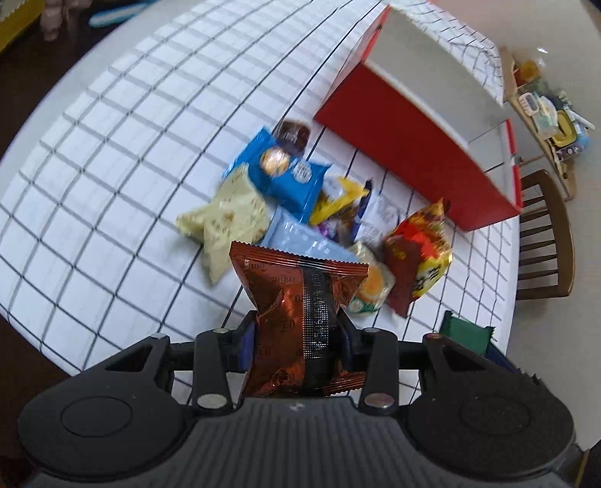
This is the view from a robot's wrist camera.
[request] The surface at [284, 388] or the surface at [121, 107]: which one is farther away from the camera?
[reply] The surface at [121, 107].
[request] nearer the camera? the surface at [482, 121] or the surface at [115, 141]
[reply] Closer: the surface at [115, 141]
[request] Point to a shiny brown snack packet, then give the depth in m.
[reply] [299, 297], 0.14 meters
